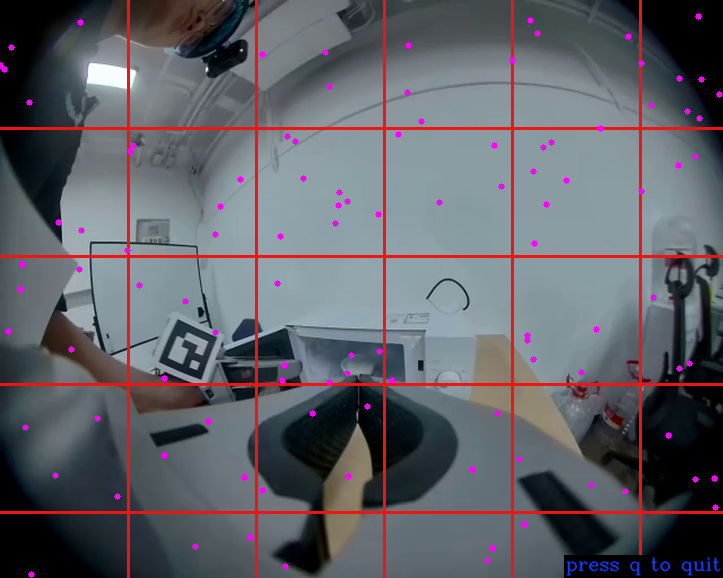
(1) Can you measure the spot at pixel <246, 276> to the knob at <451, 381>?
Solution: about 1613 millimeters
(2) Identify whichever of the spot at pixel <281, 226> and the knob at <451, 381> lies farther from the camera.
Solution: the spot at pixel <281, 226>
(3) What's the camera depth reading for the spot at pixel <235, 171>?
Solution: about 1289 millimeters
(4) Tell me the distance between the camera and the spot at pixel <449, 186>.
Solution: about 652 millimeters
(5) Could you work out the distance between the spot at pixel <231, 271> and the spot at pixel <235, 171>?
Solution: about 1039 millimeters
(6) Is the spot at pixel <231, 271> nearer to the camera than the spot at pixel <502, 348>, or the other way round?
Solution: the spot at pixel <502, 348>
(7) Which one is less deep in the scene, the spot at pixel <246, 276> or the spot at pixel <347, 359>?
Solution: the spot at pixel <347, 359>
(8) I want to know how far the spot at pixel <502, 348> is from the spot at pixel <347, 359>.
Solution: about 583 millimeters
